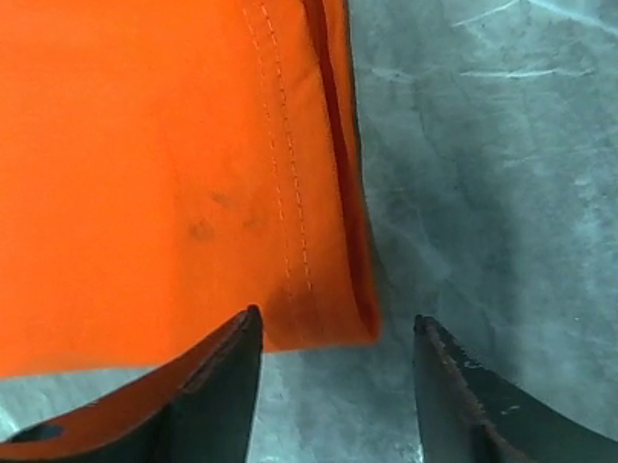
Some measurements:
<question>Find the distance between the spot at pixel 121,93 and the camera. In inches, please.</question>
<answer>~7.4 in</answer>
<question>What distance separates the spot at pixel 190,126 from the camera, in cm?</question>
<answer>~18.1 cm</answer>
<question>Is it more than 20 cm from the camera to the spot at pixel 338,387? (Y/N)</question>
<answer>N</answer>
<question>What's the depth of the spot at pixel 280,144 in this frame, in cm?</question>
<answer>~17.1 cm</answer>
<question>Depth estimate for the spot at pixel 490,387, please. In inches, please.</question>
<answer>~3.7 in</answer>
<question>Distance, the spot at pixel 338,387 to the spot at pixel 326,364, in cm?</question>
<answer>~0.7 cm</answer>
